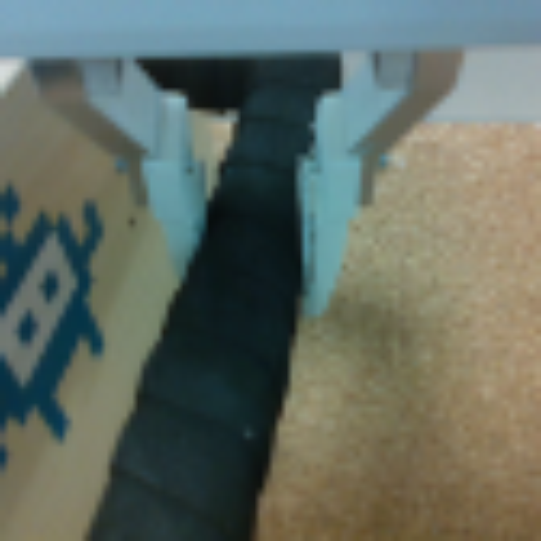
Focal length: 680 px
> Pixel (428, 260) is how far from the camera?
37.2 cm.
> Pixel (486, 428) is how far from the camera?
30.4 cm.
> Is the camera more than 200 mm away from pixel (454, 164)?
Yes.
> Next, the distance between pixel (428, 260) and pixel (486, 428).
10.3 cm.
